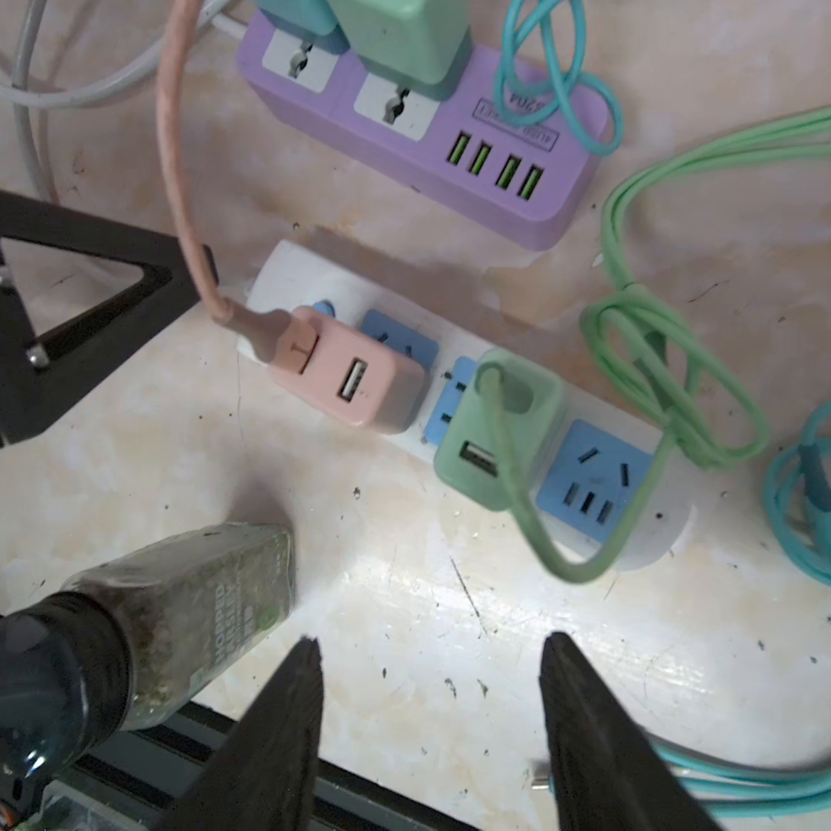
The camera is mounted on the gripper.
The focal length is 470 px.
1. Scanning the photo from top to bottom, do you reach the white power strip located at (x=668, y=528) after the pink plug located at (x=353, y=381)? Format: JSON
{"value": "yes"}
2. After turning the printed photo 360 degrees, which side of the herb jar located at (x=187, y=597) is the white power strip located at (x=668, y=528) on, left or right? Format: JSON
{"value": "right"}
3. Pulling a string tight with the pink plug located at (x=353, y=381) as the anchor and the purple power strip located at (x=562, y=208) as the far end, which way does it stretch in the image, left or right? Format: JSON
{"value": "right"}
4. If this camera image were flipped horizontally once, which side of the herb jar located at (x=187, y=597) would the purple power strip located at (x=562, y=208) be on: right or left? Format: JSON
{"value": "left"}
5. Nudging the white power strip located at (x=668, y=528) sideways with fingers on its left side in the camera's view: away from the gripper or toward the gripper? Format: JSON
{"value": "away from the gripper"}
